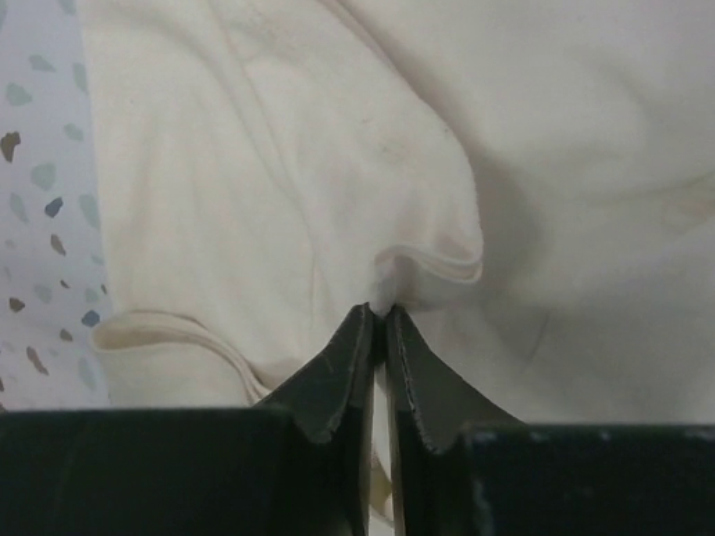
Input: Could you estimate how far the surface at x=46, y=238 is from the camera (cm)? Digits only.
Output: 26.7
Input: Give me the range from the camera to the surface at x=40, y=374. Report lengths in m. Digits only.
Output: 0.323
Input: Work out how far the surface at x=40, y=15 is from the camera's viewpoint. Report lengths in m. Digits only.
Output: 0.210
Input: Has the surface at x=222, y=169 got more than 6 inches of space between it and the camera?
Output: Yep.
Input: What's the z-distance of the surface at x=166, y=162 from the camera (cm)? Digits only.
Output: 20.2
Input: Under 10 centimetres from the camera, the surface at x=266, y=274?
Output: Nope.
